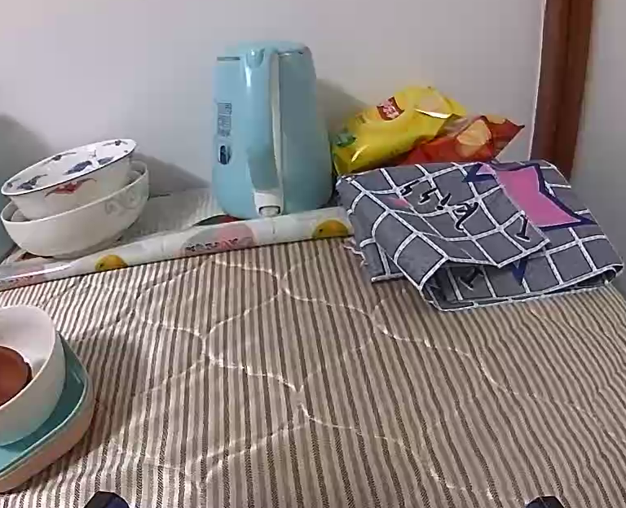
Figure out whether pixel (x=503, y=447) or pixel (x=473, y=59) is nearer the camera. pixel (x=503, y=447)
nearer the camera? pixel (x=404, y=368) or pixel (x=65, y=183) pixel (x=404, y=368)
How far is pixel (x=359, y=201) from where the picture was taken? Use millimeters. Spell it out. five hundred ten millimetres
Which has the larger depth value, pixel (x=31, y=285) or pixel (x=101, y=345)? pixel (x=31, y=285)
